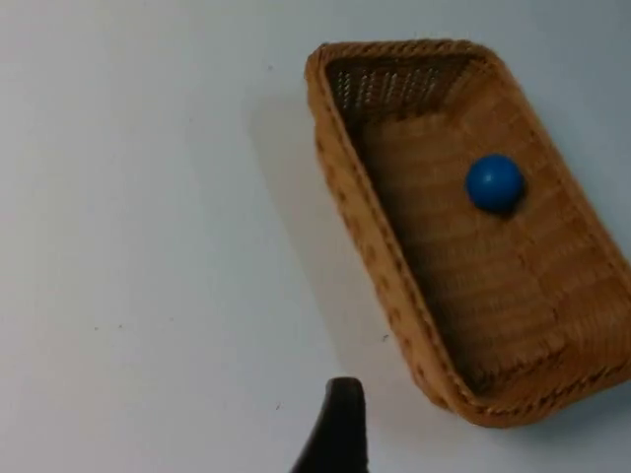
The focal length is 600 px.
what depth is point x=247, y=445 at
Depth: 36.5 cm.

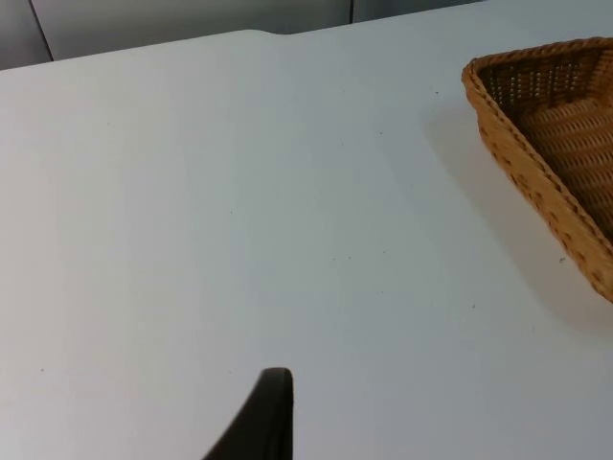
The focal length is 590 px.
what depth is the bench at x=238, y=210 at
Depth: 55.4 cm.

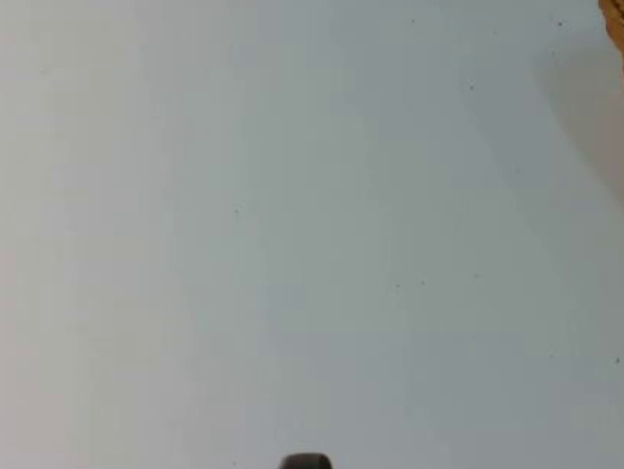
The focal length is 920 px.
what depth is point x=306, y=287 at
Depth: 51.4 cm.

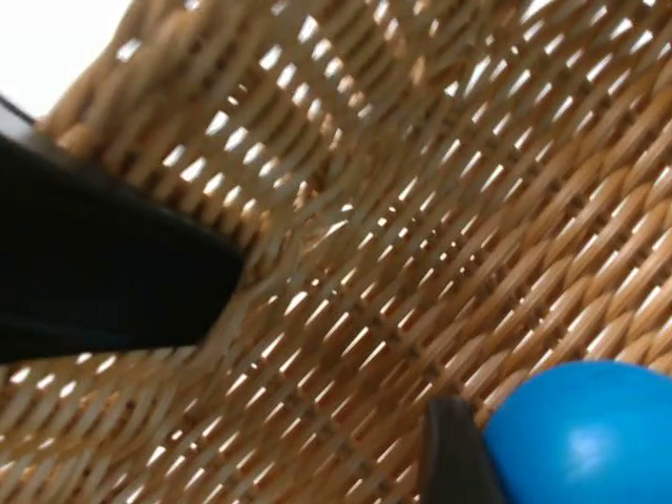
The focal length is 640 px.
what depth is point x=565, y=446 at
Depth: 9.8 cm.

